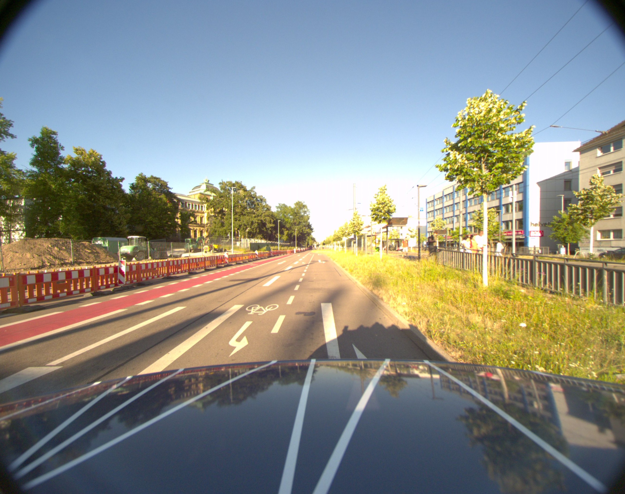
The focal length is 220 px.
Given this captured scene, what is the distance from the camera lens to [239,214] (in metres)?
69.7

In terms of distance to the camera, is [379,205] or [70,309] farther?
[379,205]

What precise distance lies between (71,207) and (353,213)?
38805 millimetres

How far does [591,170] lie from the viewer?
97.0ft

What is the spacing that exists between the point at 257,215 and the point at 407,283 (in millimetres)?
67680

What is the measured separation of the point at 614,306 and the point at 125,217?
51.9 m

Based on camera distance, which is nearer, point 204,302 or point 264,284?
point 204,302

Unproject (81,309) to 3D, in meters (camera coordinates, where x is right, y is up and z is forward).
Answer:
(-7.20, -1.86, 6.80)

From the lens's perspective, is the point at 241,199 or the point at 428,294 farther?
the point at 241,199

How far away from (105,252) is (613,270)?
2905 centimetres

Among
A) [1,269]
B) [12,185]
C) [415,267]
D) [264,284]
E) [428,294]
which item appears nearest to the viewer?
[428,294]

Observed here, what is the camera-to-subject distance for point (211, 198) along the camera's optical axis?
2611 inches

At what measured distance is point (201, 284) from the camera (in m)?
10.8

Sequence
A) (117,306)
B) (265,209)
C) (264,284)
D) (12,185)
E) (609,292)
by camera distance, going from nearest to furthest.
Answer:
1. (609,292)
2. (117,306)
3. (264,284)
4. (12,185)
5. (265,209)

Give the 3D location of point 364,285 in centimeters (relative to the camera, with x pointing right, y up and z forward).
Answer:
(193, -136, 832)

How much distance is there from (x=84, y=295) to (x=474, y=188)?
520 inches

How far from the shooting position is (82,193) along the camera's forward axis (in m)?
32.2

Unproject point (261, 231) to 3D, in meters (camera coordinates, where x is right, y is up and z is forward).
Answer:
(-17.54, 6.10, 73.07)

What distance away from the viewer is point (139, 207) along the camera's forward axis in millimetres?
42243

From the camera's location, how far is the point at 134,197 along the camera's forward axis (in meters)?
42.3

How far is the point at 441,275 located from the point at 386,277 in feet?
6.91

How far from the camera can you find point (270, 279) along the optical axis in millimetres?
11484

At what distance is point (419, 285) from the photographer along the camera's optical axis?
7579mm
